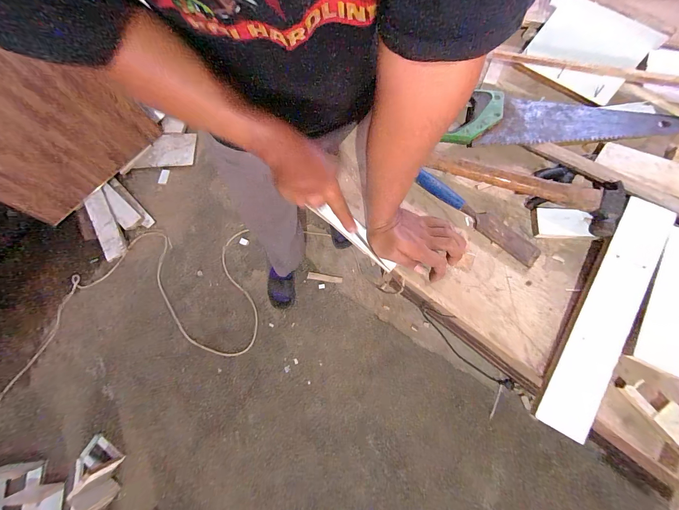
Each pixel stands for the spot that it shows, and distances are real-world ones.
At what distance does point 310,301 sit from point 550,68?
3.284 feet

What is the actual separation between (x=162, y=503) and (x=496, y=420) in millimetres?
1214

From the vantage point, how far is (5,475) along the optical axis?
1.003 m

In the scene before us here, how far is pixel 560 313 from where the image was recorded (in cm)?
44.3

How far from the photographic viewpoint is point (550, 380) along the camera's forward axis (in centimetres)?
41.0

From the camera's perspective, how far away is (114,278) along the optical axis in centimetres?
119.9

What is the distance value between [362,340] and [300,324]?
25.9cm

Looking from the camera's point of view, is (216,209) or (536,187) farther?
(216,209)

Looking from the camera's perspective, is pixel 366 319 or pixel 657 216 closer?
pixel 657 216

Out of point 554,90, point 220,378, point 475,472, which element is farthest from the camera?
point 220,378

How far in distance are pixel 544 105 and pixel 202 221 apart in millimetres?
1303

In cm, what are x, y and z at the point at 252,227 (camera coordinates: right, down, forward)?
(-40.0, -12.4, 131.7)

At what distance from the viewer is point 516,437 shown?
3.178 ft

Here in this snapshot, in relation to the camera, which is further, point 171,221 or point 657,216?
point 171,221

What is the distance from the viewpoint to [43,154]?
1.076 metres

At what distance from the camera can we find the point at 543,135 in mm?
507

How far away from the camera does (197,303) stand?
1219mm

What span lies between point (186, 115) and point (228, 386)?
42.46 inches

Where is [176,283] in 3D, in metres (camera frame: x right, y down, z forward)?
(-0.696, 0.121, 1.228)

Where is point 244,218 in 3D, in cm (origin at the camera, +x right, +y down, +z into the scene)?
(-44.6, -17.2, 134.4)

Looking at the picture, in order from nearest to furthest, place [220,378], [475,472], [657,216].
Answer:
[657,216]
[475,472]
[220,378]

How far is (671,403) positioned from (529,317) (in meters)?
0.192

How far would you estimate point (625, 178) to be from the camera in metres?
0.454
